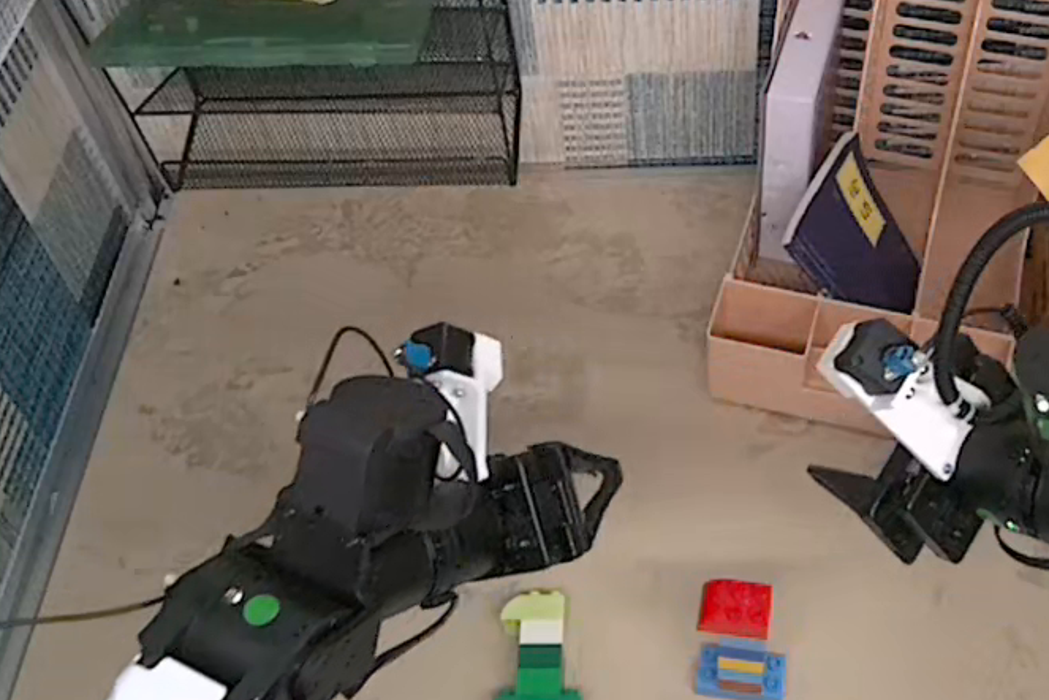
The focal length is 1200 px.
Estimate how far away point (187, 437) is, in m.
1.039
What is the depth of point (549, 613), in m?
0.904
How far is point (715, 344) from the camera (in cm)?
98.6
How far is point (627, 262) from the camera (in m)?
1.162
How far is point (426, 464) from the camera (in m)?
0.585
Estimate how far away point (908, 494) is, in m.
0.636
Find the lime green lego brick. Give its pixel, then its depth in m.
(522, 608), 0.909 m
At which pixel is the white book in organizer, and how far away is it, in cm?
(804, 87), 99.7 cm
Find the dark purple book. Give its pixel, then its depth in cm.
(847, 236), 104.3 cm
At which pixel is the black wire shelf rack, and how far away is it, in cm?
(241, 84), 116.9 cm
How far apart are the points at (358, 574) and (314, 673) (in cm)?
5.2
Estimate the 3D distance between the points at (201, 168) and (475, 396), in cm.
58.6
